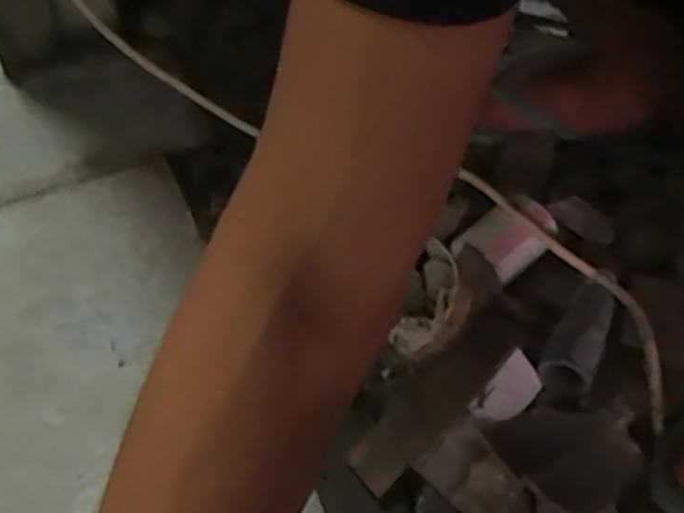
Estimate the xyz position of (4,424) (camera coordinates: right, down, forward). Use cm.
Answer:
(-20.8, 10.3, 44.9)

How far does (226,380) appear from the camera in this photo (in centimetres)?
24.7

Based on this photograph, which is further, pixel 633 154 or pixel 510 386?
pixel 633 154

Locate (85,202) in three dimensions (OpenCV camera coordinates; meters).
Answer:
(-0.197, -0.041, 0.560)

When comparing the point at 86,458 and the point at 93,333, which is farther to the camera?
the point at 93,333

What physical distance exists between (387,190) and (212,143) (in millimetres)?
393

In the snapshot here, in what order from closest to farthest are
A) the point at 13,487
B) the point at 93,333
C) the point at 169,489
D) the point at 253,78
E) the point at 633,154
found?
the point at 169,489, the point at 13,487, the point at 93,333, the point at 633,154, the point at 253,78

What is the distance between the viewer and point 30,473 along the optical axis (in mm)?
436

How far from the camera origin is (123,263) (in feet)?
1.741

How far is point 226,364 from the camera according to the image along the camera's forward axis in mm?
247

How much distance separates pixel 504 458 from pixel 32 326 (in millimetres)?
317

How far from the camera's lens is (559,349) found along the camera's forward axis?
0.458 metres

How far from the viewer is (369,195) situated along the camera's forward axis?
0.241m

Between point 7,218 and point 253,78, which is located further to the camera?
point 253,78

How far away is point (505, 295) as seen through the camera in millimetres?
509

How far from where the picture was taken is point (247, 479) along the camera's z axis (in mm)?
253

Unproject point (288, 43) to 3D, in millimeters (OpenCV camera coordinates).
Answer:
(-19, -75, 258)

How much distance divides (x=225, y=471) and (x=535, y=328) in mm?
302

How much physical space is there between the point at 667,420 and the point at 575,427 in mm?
55

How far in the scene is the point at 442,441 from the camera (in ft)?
1.449

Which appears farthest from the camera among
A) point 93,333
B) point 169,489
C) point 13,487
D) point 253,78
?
point 253,78

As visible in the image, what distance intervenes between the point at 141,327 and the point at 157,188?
126mm

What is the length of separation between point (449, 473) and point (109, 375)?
0.224m
